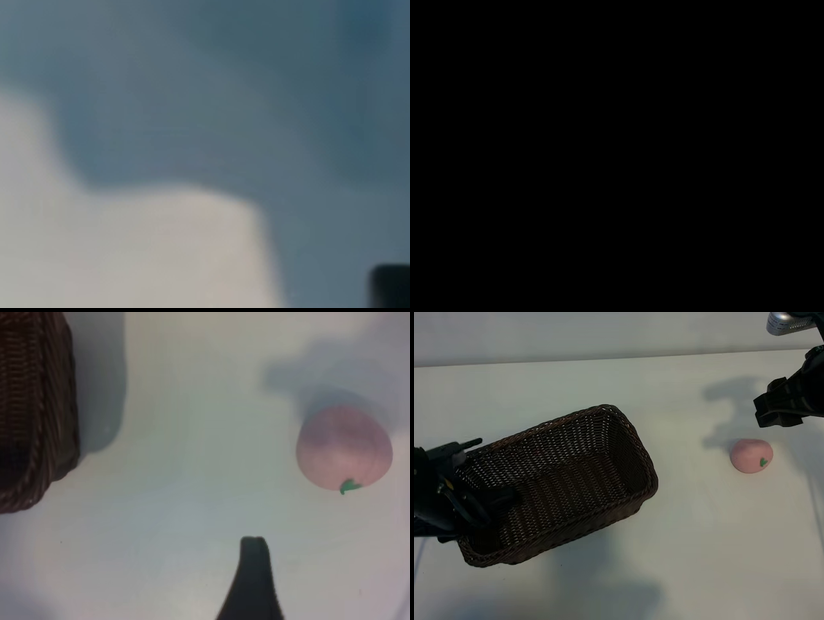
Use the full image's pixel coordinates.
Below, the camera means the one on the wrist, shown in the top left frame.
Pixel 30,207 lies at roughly 12 centimetres from the camera.
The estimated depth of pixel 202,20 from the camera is 11 centimetres.
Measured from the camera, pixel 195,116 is 12 centimetres away.
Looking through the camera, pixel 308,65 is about 11 centimetres away.
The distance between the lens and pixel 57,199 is 12 centimetres.
